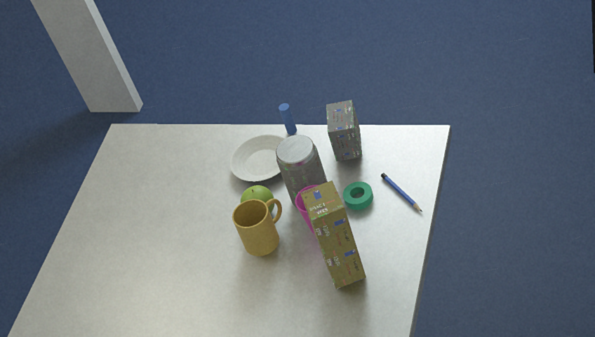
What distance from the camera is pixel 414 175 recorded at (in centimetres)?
213.7

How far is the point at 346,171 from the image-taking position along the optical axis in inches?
86.27

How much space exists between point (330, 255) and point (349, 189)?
256mm

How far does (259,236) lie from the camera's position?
6.697 ft

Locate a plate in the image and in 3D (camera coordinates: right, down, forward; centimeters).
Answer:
[256, 158], at (-9.4, -2.3, 228.1)

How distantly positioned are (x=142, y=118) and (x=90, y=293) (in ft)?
5.034

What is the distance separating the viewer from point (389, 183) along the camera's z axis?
2.127 meters

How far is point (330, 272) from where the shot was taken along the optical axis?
6.376ft

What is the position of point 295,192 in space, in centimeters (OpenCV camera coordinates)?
(-0.4, 5.1, 209.8)

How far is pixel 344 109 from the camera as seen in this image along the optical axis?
7.183ft

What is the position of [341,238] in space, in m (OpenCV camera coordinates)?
(0.083, 0.132, 1.883)

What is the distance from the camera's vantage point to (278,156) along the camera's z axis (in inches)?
80.78

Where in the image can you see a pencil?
(400, 191)

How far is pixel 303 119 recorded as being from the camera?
3385 mm

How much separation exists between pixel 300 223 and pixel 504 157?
1.138 meters

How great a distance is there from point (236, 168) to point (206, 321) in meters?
0.403

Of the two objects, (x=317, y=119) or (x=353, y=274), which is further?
(x=317, y=119)

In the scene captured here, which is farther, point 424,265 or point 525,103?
point 525,103

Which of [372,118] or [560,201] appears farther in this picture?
[372,118]
